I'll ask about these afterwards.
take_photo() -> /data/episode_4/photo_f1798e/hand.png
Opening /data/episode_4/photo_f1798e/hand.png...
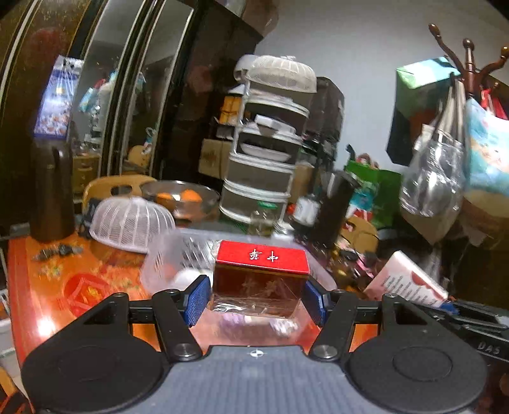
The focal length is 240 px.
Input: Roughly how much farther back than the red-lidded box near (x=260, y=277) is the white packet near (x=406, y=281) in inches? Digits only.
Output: 1.7
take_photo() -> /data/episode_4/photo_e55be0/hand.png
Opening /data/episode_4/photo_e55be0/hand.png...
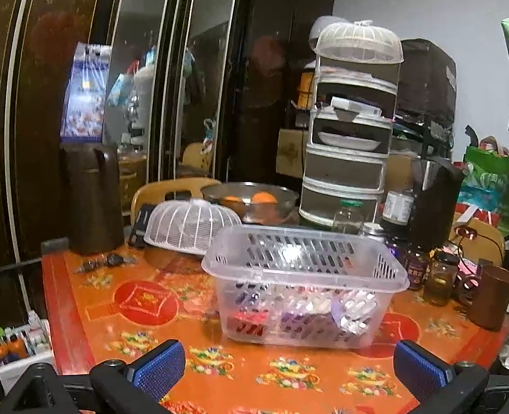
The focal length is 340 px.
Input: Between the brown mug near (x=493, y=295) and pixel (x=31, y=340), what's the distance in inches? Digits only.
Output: 56.3
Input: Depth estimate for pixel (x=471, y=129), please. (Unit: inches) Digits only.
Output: 51.1
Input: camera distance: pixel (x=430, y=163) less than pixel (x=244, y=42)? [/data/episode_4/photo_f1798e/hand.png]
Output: yes
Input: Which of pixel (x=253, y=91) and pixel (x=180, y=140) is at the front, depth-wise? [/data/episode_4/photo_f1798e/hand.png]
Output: pixel (x=253, y=91)
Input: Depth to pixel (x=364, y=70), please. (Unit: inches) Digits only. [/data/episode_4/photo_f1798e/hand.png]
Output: 46.1
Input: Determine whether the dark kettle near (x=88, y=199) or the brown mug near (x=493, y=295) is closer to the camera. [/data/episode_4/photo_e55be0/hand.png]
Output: brown mug
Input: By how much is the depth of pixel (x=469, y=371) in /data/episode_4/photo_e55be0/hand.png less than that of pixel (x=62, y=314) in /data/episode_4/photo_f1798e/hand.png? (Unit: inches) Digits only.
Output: 8.4
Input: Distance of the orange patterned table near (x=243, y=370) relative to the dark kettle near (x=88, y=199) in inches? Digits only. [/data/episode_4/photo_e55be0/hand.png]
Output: 21.9
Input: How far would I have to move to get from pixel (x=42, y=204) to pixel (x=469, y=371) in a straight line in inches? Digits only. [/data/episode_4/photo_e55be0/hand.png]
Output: 51.2
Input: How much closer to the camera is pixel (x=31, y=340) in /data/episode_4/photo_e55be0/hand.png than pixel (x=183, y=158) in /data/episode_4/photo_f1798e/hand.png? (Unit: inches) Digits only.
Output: 16.8
